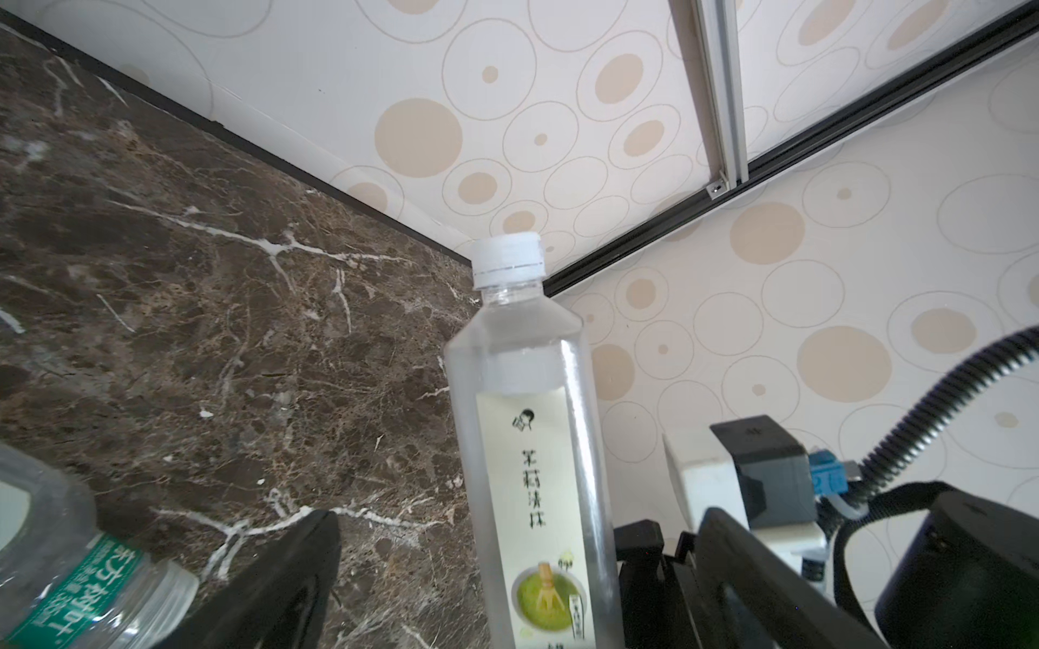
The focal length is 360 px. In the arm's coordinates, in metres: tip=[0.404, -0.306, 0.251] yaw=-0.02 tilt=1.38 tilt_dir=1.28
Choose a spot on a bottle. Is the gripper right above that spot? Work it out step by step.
Bottle: at (521, 548)
Where the gripper would land: (148, 626)
Gap right in the picture ≈ 0.017 m
Gap up in the picture ≈ 0.001 m
Picture right, in the arm's axes = (cos(yaw), sin(yaw)) = (cos(-0.02), sin(-0.02)) = (1.000, -0.020)
Picture up, in the arm's axes = (-sin(yaw), cos(yaw)) = (0.020, 1.000)
Move = gap right × picture right + gap up × picture up = 0.017 × (1.000, -0.020) + 0.001 × (0.020, 1.000) = (0.017, 0.001) m
Target = tip + move = (0.404, -0.306) + (0.017, 0.001) = (0.421, -0.305) m
Distance to move = √(0.017² + 0.001²) = 0.017 m
Lined up (within 0.02 m)? 0.017 < 0.02, so yes
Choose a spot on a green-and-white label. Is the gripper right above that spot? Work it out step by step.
Green-and-white label: at (106, 562)
Where the gripper would land: (148, 626)
Gap right in the picture ≈ -0.039 m
Gap up in the picture ≈ 0.013 m
Picture right, in the arm's axes = (cos(yaw), sin(yaw)) = (cos(-0.02), sin(-0.02)) = (1.000, -0.020)
Picture up, in the arm's axes = (-sin(yaw), cos(yaw)) = (0.020, 1.000)
Move = gap right × picture right + gap up × picture up = -0.039 × (1.000, -0.020) + 0.013 × (0.020, 1.000) = (-0.039, 0.014) m
Target = tip + move = (0.404, -0.306) + (-0.039, 0.014) = (0.365, -0.292) m
Distance to move = √((-0.039)² + 0.014²) = 0.041 m
Lined up (within 0.02 m)? 0.041 ≥ 0.02, so no
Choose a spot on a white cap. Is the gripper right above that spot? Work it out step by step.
White cap: at (495, 251)
Where the gripper would land: (148, 626)
Gap right in the picture ≈ -0.031 m, ignoring height (the point only appears right of the landing spot because of the viewpoint)
Gap up in the picture ≈ 0.067 m
Picture right, in the arm's axes = (cos(yaw), sin(yaw)) = (cos(-0.02), sin(-0.02)) = (1.000, -0.020)
Picture up, in the arm's axes = (-sin(yaw), cos(yaw)) = (0.020, 1.000)
Move = gap right × picture right + gap up × picture up = -0.031 × (1.000, -0.020) + 0.067 × (0.020, 1.000) = (-0.030, 0.068) m
Target = tip + move = (0.404, -0.306) + (-0.030, 0.068) = (0.374, -0.238) m
Distance to move = √((-0.030)² + 0.068²) = 0.074 m
Lined up (within 0.02 m)? 0.074 ≥ 0.02, so no
